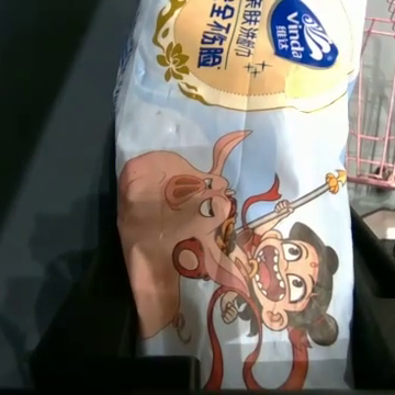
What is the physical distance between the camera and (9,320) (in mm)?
179

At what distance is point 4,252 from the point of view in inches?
7.42

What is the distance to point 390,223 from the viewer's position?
702mm

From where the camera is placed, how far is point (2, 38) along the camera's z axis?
0.24 meters

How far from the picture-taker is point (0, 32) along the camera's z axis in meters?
0.24
